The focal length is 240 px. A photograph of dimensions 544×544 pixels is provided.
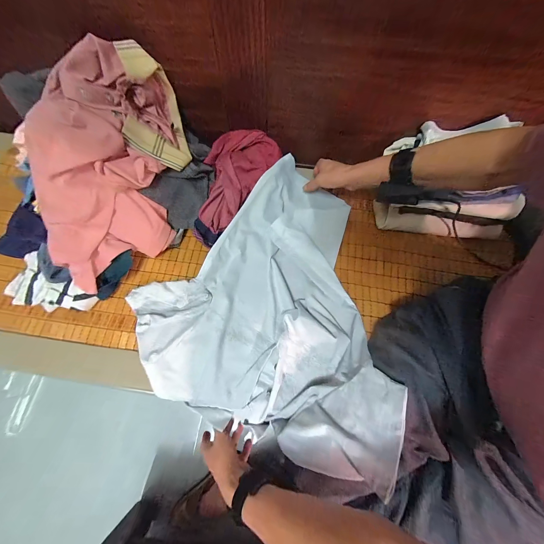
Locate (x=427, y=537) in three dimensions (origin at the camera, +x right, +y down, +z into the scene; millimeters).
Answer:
(220, 375, 339)

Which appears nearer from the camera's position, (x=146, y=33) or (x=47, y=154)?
(x=47, y=154)

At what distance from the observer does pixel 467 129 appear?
496mm

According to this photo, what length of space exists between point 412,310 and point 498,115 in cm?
43.8

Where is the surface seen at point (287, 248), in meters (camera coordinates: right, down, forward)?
(0.036, -0.054, 0.544)

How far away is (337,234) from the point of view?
57.1 cm

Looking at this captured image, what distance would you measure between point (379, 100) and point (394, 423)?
60.5 cm

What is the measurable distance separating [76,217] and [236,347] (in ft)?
1.28

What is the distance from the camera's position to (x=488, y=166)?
1.150 ft

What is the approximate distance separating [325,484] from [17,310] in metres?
0.68

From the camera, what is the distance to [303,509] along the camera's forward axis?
295mm

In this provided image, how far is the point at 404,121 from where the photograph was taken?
53.6 cm

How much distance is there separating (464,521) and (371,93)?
2.428ft

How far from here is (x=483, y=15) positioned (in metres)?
0.36

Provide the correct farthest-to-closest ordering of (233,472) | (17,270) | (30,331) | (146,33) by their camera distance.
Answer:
(17,270), (30,331), (146,33), (233,472)

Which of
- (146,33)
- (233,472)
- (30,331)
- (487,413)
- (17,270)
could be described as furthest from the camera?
(17,270)

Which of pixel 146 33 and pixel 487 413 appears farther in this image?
pixel 146 33

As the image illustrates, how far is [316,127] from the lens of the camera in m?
0.58

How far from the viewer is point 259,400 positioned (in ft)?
1.47

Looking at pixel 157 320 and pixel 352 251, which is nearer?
pixel 157 320

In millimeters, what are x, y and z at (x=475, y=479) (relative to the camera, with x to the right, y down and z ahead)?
(292, 299, 344)

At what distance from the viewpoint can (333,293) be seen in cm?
51.6

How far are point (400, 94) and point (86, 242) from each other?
691 mm
